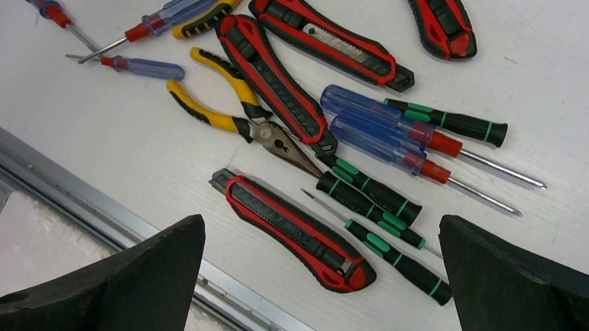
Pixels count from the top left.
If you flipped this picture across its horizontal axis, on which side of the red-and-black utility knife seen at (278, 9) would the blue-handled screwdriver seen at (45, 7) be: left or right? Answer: left
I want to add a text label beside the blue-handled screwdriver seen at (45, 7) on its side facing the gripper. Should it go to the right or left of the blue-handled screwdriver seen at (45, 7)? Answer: right
